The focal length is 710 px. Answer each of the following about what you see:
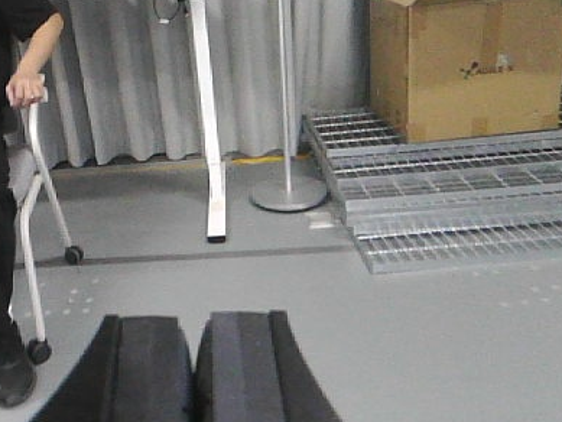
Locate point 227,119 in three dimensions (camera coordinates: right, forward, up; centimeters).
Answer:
(-21.6, 288.5, 37.5)

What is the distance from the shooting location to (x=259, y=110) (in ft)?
9.356

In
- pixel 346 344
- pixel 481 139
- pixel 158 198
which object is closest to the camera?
pixel 346 344

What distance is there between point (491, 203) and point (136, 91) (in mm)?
1377

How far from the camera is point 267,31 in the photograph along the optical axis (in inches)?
107.76

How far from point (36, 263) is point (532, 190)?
1517 millimetres

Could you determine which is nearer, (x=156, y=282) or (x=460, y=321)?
(x=460, y=321)

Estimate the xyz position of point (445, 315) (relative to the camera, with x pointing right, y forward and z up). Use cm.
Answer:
(40.3, 185.3, -25.8)

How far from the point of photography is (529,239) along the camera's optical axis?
218.0 centimetres

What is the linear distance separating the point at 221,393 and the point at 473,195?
219.2cm

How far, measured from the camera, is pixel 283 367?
10.3 cm

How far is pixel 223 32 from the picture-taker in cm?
274.3

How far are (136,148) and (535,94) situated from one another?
4.803 ft

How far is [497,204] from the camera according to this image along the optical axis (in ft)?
7.310

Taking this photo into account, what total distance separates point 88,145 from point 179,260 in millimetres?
947

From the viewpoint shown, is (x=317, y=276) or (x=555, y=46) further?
(x=555, y=46)

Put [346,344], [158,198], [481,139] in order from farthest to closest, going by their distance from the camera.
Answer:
1. [158,198]
2. [481,139]
3. [346,344]

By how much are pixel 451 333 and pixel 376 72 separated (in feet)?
3.924

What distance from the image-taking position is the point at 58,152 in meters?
2.853

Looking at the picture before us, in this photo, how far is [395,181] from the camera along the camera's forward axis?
7.453 ft

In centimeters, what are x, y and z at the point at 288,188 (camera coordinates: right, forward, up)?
(2.5, 251.9, 7.9)

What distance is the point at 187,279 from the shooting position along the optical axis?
2.055 metres

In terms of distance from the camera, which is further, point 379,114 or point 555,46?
point 379,114
